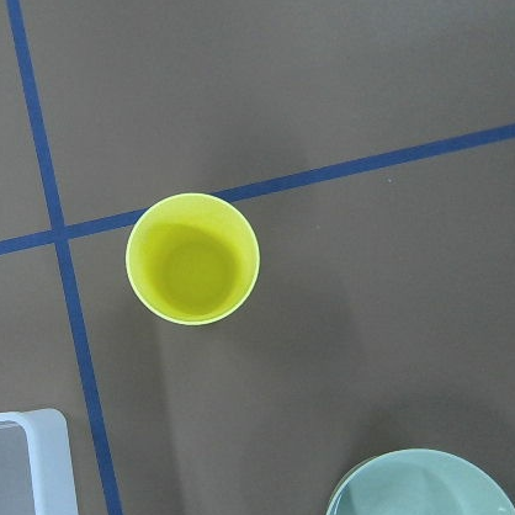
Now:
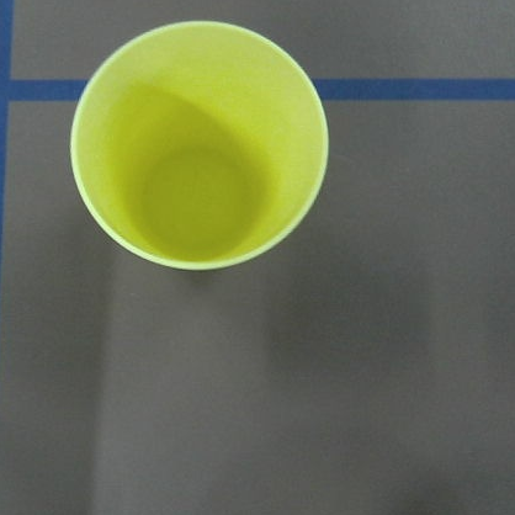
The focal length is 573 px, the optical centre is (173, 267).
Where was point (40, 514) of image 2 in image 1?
[147, 485]
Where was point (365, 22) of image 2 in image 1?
[272, 143]
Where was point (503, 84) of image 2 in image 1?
[363, 162]
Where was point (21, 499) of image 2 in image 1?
[134, 478]
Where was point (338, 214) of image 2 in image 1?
[282, 263]
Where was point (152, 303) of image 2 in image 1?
[184, 343]
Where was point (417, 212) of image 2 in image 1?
[329, 251]
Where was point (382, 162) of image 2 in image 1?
[301, 225]
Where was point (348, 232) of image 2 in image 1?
[290, 272]
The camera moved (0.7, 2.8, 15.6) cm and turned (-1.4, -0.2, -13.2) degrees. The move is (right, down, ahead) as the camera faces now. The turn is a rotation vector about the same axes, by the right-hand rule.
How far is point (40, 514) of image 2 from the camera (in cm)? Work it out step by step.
Match in image 1: (147, 485)
Lens distortion: small
Without the rotation = (147, 485) rotated by (1.4, 0.2, 13.2) degrees = (102, 458)
Disparity in x = 102 − 40 = 62 px
Pixels from centre = 102 − 173 = -71 px
Depth = (focal length × move right − pixels from centre × move ahead) ÷ disparity = (573 × 0.7 − (-71) × 15.6) ÷ 62 = (401.1 − (-1107.6)) ÷ 62 = 1508.7 ÷ 62 = 24.3 cm
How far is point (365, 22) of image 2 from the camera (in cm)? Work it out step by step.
Match in image 1: (272, 143)
Lens distortion: small
Without the rotation = (272, 143) rotated by (1.4, 0.2, 13.2) degrees = (302, 155)
Disparity in y = 155 − 22 = 133 px
Pixels from centre = 155 − 267 = -112 px
Depth = (focal length × move down − pixels from centre × move ahead) ÷ disparity = (573 × 2.8 − (-112) × 15.6) ÷ 133 = (1604.4 − (-1747.2)) ÷ 133 = 3351.6 ÷ 133 = 25.2 cm
